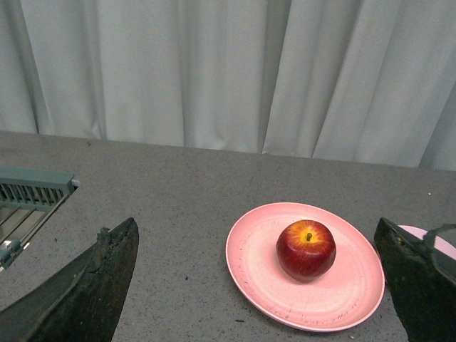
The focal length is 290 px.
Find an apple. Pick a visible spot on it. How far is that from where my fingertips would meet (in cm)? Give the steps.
Where the fingertips would meet: at (256, 227), depth ≈ 10.2 cm
Apple: at (306, 245), depth ≈ 37.6 cm
Ahead = object depth - fingertip depth = 37.6 - 10.2 = 27.4 cm
Right of the fingertips ≈ 9.5 cm
Down from the fingertips ≈ 7.4 cm
Total distance = √(ahead² + right² + down²) = √(27.4² + 9.5² + 7.4²) = 29.9 cm
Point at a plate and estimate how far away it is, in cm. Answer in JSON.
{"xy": [331, 303], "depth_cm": 38.2}
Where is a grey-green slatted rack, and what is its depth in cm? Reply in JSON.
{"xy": [32, 192], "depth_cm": 62.0}
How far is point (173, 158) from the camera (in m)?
0.696
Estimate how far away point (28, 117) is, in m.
0.750
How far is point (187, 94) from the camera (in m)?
0.673
